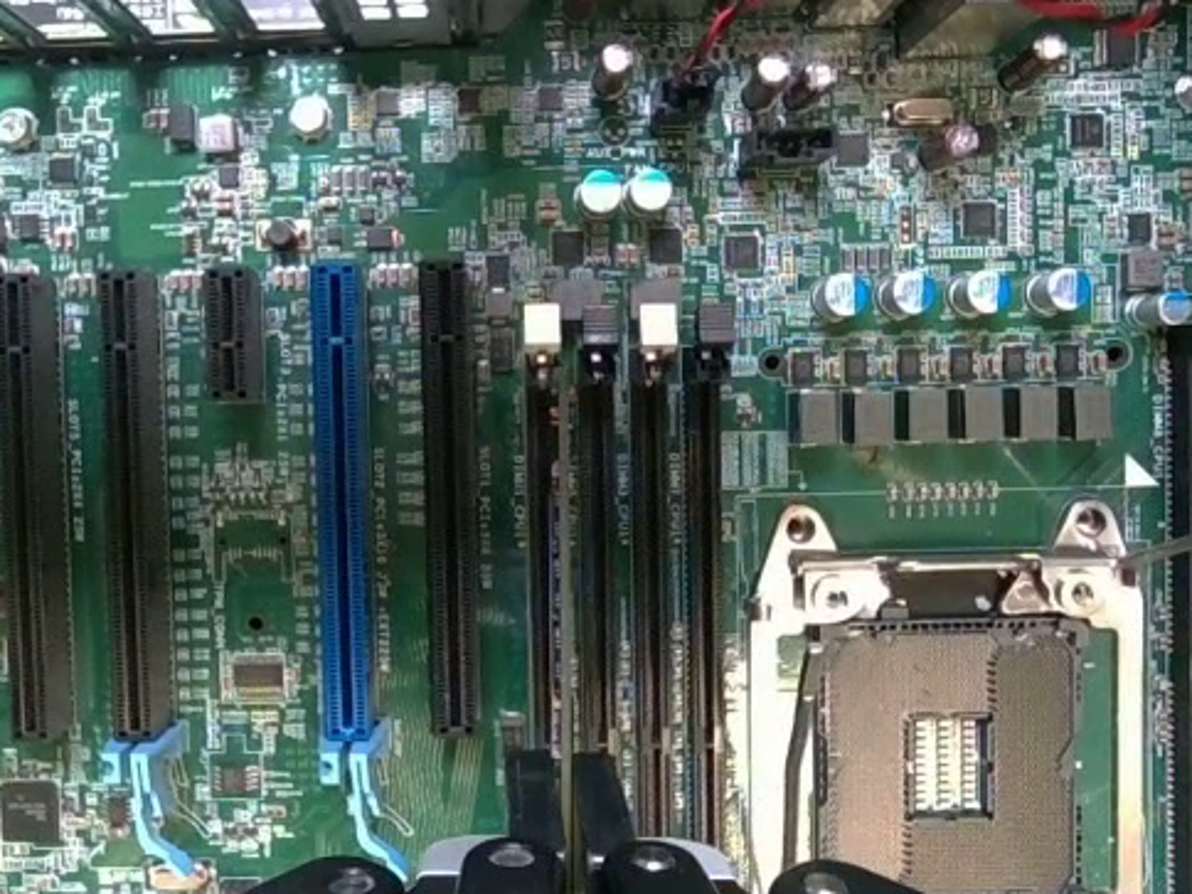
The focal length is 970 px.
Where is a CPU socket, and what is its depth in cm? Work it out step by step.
Pixel: (942, 749)
Endpoints: (730, 742), (1143, 735)
Apparent size = √((1143 − 730)² + (742 − 735)²) = 413 px
True size ≈ 8.1 cm
Distance = focal length × true size ÷ apparent size = 970 × 8.1 ÷ 413 = 19.0 cm
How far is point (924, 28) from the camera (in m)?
0.175
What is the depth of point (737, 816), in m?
0.190
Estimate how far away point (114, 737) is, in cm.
18.6
